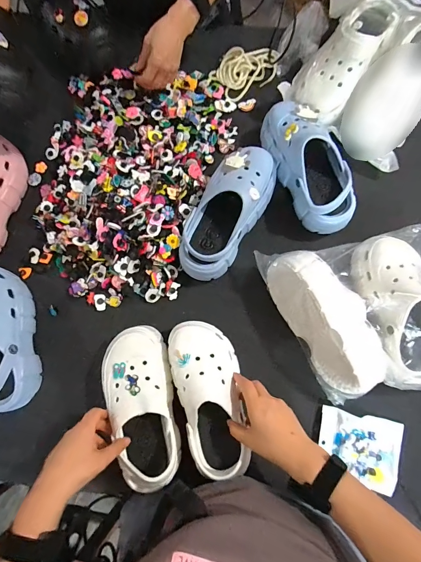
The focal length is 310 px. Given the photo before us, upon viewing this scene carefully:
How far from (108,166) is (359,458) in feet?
2.26

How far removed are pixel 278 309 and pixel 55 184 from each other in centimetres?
50.0

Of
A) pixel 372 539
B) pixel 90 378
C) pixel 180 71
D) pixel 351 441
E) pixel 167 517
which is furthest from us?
pixel 180 71

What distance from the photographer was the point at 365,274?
0.53m

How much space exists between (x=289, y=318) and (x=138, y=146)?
0.46m

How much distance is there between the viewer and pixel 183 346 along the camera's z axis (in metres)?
0.50

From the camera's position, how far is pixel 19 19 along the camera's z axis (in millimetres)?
618

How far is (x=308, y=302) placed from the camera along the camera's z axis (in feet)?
1.59

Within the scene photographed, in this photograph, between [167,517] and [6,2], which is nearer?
[167,517]

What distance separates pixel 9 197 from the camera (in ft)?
2.01

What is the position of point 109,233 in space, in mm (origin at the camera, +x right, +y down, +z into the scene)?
(-183, -86, 568)

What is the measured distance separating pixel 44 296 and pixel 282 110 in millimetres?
568

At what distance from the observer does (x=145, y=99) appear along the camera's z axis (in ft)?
2.22

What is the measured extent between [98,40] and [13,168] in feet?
1.11

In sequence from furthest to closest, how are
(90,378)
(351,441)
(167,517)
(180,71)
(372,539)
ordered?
(180,71) → (90,378) → (351,441) → (167,517) → (372,539)

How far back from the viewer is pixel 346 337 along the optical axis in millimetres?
477

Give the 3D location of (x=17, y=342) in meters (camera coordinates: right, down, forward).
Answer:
(-0.328, 0.105, 0.531)

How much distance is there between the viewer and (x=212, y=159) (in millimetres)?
653

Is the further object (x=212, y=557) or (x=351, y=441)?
(x=351, y=441)

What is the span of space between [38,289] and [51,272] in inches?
1.54

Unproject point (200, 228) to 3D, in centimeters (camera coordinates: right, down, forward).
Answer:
(-1.8, -9.6, 57.0)

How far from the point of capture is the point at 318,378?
0.54 meters

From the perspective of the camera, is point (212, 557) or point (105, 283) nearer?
point (212, 557)
